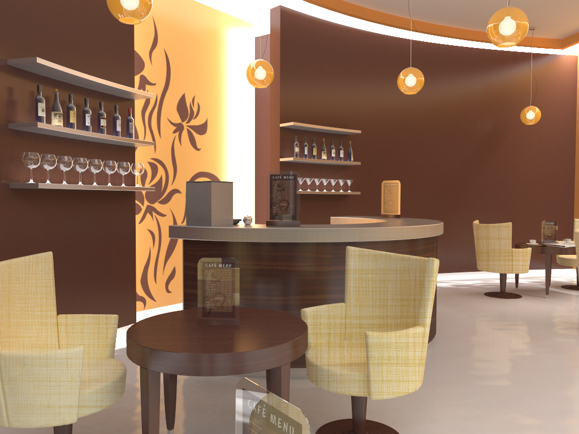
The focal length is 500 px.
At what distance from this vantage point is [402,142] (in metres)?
7.81

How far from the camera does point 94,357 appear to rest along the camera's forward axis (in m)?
2.64

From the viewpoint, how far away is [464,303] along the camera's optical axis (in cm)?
629

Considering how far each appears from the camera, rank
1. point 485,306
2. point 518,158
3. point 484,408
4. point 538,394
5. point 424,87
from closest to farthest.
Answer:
point 484,408 < point 538,394 < point 485,306 < point 424,87 < point 518,158

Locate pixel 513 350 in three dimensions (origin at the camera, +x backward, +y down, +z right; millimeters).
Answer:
(-4356, 1157, 1948)

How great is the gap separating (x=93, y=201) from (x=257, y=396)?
3.95 metres

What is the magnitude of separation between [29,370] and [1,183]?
192cm

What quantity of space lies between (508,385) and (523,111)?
561 cm

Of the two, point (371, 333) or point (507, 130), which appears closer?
point (371, 333)

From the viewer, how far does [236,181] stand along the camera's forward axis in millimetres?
6970

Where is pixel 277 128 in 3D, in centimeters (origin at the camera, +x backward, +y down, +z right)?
(-654, -115, -16)

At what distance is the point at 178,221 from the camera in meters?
6.20

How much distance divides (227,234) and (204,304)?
3.78ft

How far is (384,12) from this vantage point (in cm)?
724

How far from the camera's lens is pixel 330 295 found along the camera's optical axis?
3.62 m

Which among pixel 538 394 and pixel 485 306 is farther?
pixel 485 306

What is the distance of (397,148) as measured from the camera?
25.5ft

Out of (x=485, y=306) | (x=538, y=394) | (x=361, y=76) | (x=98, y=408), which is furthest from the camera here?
(x=361, y=76)

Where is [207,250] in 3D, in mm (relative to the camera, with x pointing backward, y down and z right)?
(-3719, 250, -610)

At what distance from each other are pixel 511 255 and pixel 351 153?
252 centimetres

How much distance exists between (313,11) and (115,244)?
4.28 meters

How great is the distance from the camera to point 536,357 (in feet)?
13.6
